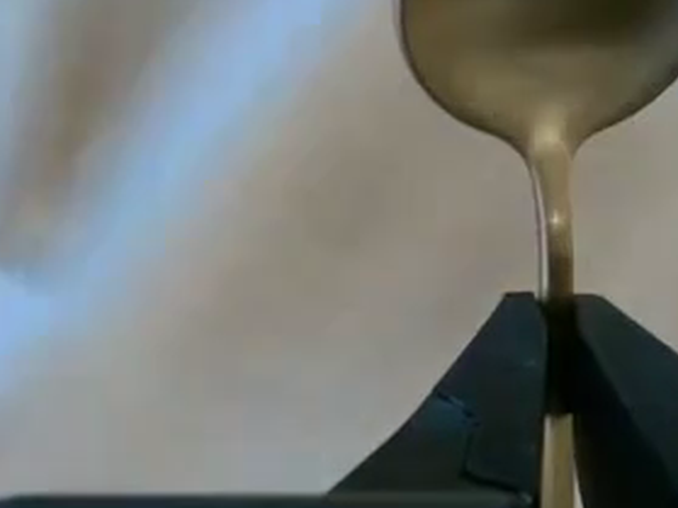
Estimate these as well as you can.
### What's the distance to pixel (270, 71) from the camera position? (Unit: cm) Answer in a sentence.
In this image, the depth of pixel (270, 71) is roughly 21.2 centimeters.

### What's the distance from my viewpoint to pixel (659, 300)? (Unit: cm) Answer in a sentence.
Pixel (659, 300) has a depth from the camera of 19.6 centimeters.

### What distance is pixel (382, 20) from the camera at? (Unit: cm) Answer in a sentence.
Looking through the camera, pixel (382, 20) is about 20.5 centimeters away.

### How far is pixel (676, 343) from where the picture was taken? (Unit: cm) Answer in a sentence.
The distance from the camera to pixel (676, 343) is 19.6 centimeters.

### Checking: how far is pixel (270, 71) from pixel (674, 23)? (Unit: cm) Answer in a sentence.
The straight-line distance between pixel (270, 71) and pixel (674, 23) is 13.4 centimeters.

### Which is at a greater distance from the camera, pixel (674, 23) or pixel (120, 268)? Answer in a sentence.
Of pixel (674, 23) and pixel (120, 268), the one farther from the camera is pixel (120, 268).

